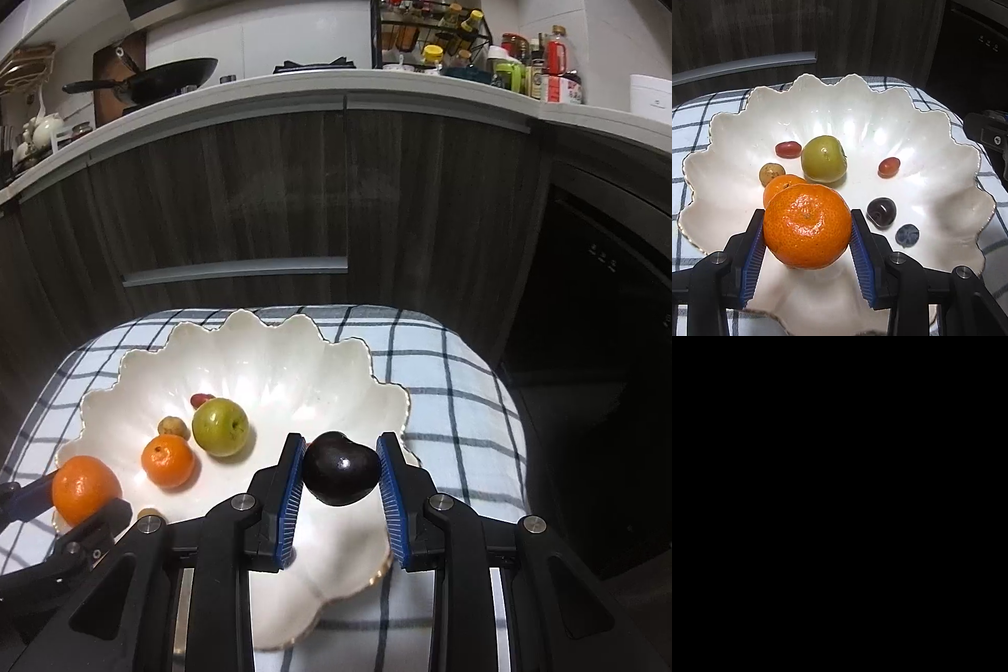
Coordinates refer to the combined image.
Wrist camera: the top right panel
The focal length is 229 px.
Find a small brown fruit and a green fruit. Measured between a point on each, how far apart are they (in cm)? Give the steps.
Small brown fruit: at (771, 173), depth ≈ 22.9 cm
Green fruit: at (824, 158), depth ≈ 21.5 cm
Gap across the image ≈ 5.4 cm
Depth gap = 22.9 − 21.5 = 1.4 cm
Straight-line distance = √(gap across the image² + depth gap²) = √(5.4² + 1.4²) = 5.6 cm
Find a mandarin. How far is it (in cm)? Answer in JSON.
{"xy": [808, 225], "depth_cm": 9.5}
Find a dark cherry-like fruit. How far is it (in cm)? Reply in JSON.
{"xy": [880, 208], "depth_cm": 19.7}
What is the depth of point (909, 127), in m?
0.256
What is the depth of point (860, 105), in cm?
28.1
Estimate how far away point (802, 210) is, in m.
0.099
